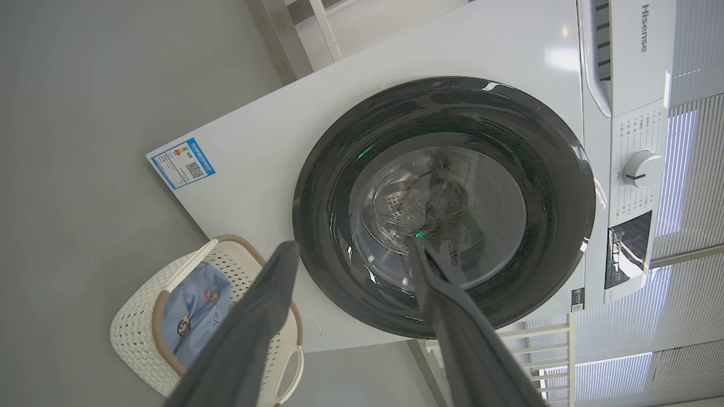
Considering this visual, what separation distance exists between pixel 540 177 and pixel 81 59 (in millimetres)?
743

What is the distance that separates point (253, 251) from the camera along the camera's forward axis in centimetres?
52.2

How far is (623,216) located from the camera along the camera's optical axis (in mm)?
431

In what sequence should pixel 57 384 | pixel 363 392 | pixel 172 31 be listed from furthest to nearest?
pixel 363 392, pixel 172 31, pixel 57 384

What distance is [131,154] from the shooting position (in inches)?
18.56

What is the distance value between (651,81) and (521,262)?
308mm

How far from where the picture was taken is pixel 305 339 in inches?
27.95

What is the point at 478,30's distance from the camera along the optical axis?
32.8 cm

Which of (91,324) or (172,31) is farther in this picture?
(172,31)

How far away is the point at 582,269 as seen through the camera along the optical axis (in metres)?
0.488

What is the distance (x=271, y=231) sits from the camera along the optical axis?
53.3 centimetres

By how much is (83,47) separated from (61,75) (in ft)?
0.252

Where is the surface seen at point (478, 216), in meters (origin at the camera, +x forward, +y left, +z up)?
(0.491, -0.206, -0.032)

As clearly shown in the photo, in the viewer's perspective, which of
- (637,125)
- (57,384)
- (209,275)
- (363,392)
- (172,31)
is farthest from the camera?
(363,392)

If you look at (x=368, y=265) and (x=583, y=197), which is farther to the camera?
(x=368, y=265)

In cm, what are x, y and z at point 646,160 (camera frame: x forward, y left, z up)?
(37.4, -40.0, 5.3)

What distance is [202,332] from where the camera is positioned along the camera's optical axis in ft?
1.409

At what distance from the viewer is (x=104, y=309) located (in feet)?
1.228

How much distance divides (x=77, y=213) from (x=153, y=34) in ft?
1.411

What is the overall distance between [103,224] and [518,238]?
0.658 meters

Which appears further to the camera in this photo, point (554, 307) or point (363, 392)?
point (363, 392)

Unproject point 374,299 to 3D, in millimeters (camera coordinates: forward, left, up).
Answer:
(537, -24, -196)

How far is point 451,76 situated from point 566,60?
0.141 metres
